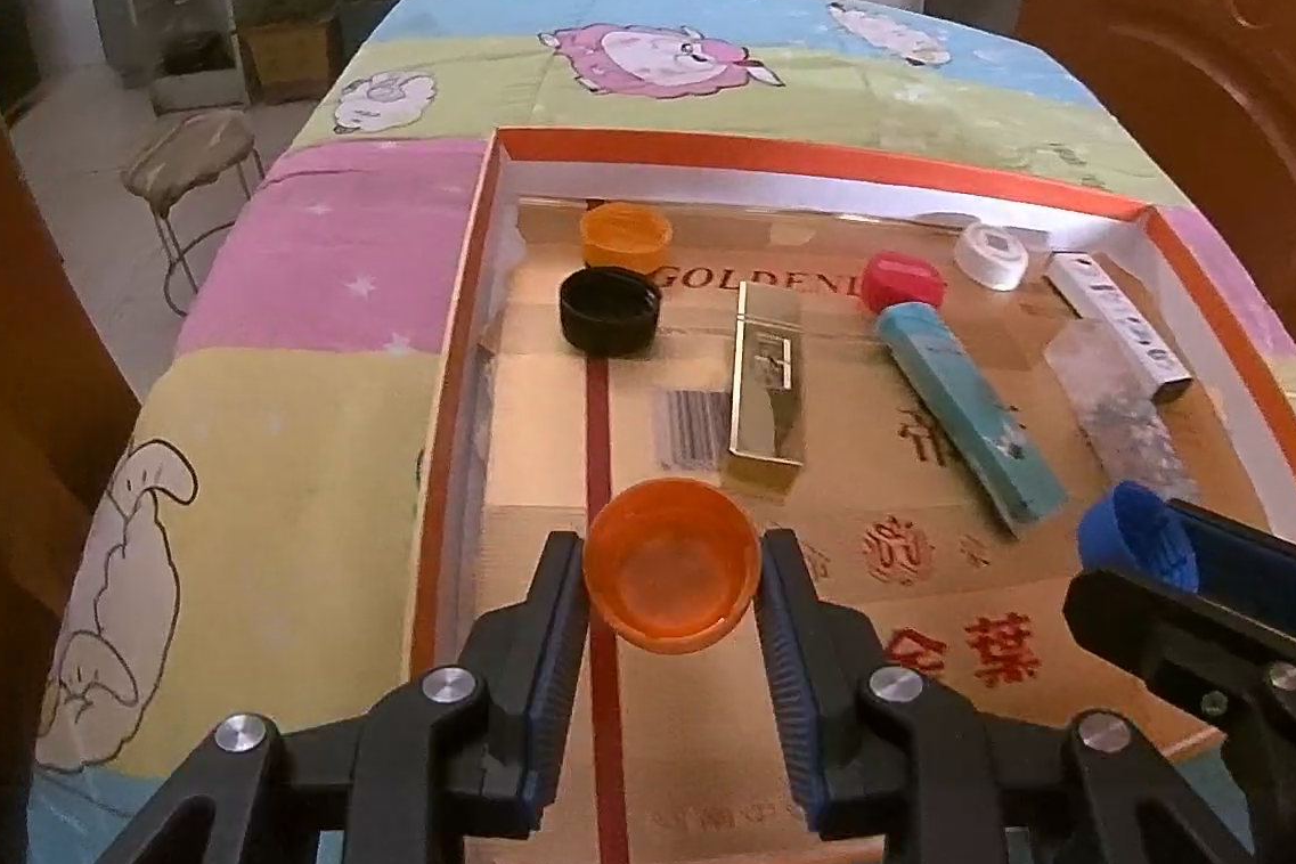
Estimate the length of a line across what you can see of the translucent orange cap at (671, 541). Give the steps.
Real size ~ 3.1 cm
Edges: (671, 478), (671, 654)
Apparent size = 654 - 478 = 176 px
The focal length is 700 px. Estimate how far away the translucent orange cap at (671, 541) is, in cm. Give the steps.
Depth = focal length * real size / apparent size = 700 * 3.1 / 176 = 12.3 cm
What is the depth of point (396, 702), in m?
0.074
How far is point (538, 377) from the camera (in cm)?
19.4
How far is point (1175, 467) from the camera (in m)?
0.181
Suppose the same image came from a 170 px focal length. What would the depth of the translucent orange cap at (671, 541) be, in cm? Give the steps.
Depth = focal length * real size / apparent size = 170 * 3.1 / 176 = 3.0 cm
